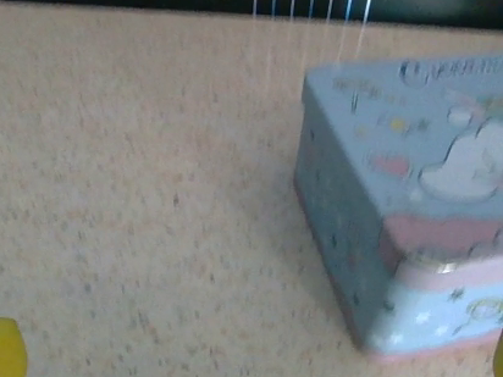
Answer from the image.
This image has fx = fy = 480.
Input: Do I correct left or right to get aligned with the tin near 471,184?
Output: right
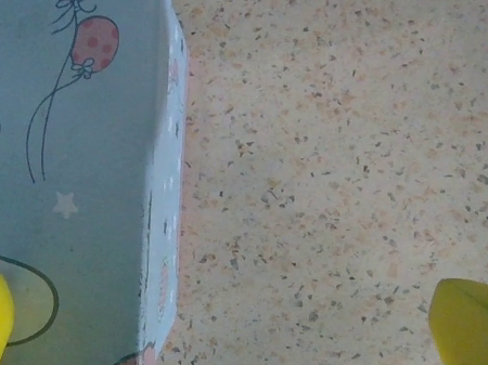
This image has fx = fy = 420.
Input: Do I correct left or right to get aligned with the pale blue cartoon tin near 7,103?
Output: left
